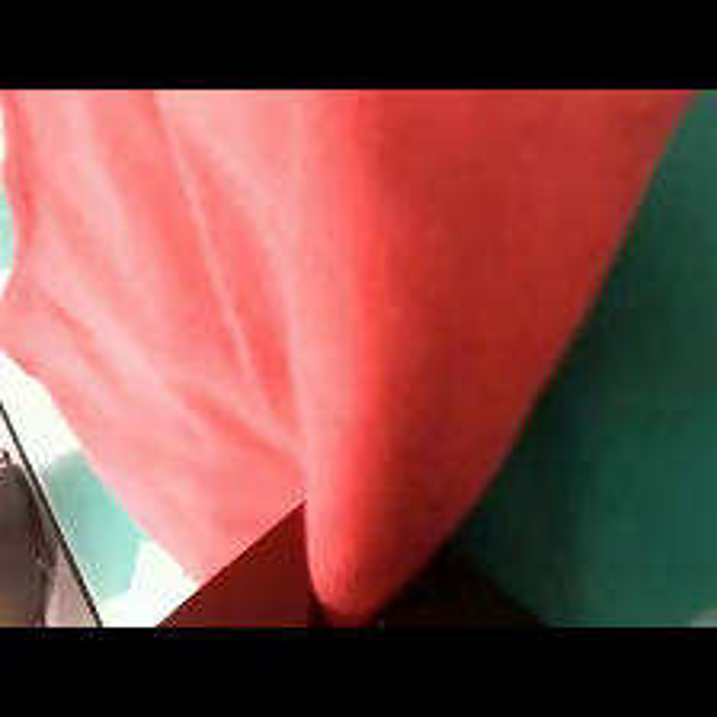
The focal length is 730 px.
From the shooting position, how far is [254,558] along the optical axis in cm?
12.6

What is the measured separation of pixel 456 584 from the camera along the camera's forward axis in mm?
118
